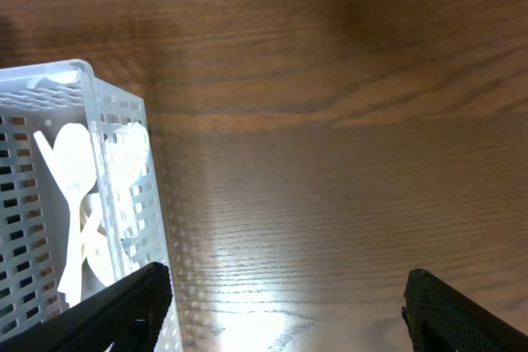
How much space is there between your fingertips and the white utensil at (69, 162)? Approximately 25.5 cm
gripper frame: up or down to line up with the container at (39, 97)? Up
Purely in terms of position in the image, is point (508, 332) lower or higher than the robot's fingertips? Lower
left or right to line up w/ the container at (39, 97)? Left
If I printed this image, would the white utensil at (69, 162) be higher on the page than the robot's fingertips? Yes
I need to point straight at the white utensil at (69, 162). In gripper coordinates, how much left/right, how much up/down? Left: 18.4 cm and down: 3.1 cm
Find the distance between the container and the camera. Approximately 23.4 cm
